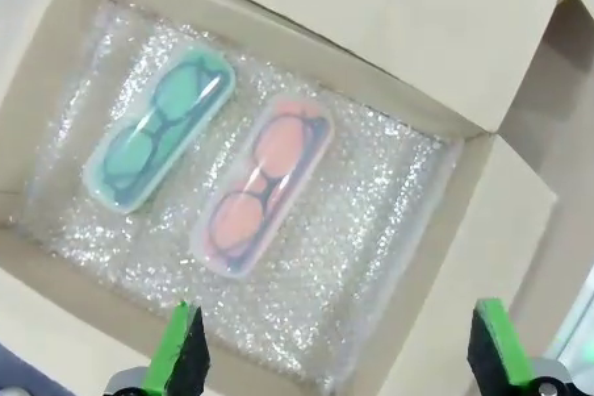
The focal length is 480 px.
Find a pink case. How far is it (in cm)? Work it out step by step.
Position in the image: (291, 136)
Edge pixels: (210, 269), (312, 100)
Size in the image = sqrt((312 - 210)**2 + (269 - 100)**2) = 197 px
True size ~ 17.5 cm
Depth = focal length * true size / size in the image = 480 * 17.5 / 197 = 42.6 cm
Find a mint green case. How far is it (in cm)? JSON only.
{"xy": [139, 149], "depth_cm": 40.7}
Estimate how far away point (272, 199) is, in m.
0.415
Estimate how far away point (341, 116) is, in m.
0.418
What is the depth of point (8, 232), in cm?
39.5
